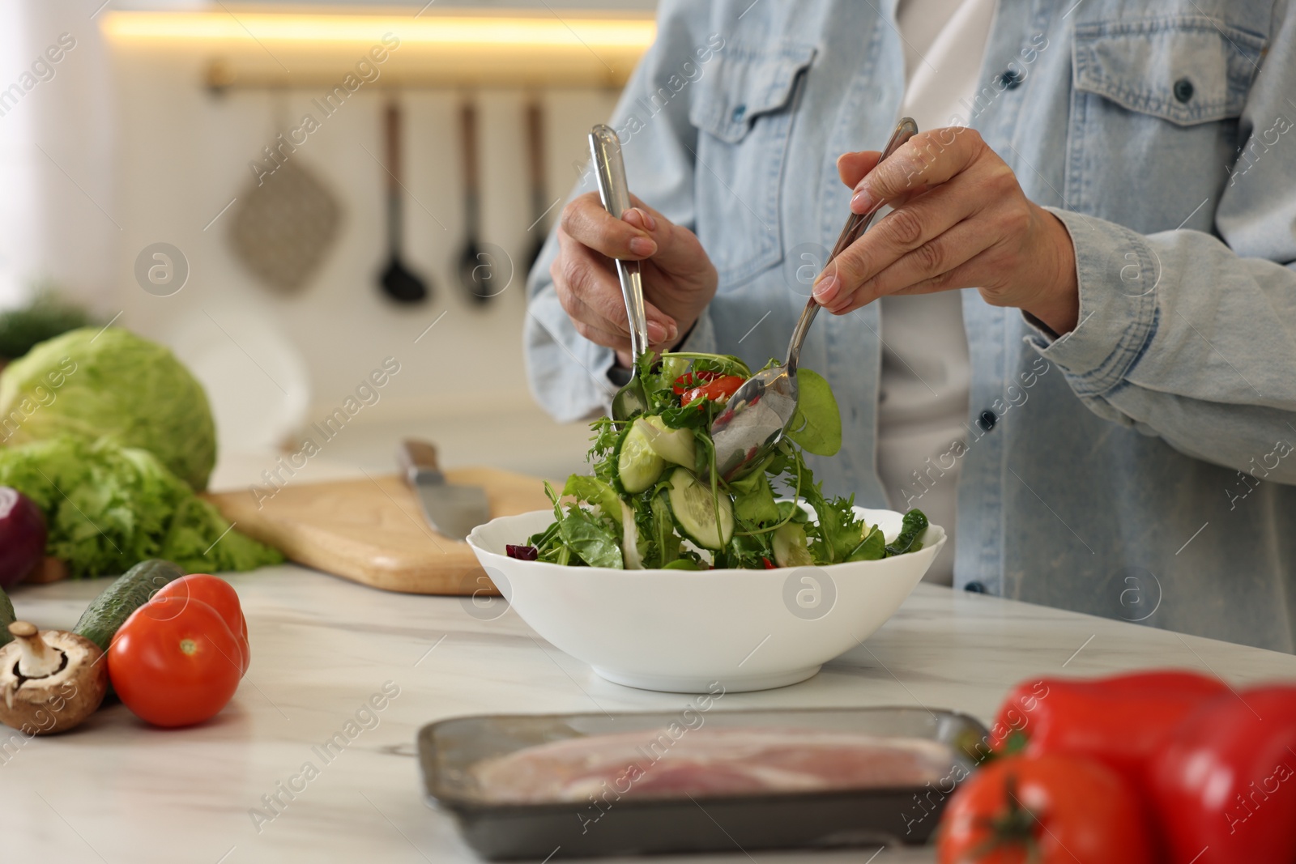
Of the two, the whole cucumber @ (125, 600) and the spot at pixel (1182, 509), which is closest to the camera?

The whole cucumber @ (125, 600).

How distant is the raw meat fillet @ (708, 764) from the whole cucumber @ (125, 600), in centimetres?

38 cm.

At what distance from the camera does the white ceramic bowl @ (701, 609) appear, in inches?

35 in.

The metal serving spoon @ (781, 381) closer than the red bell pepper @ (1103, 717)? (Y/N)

N.

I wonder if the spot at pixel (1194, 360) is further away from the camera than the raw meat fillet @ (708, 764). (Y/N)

Y.

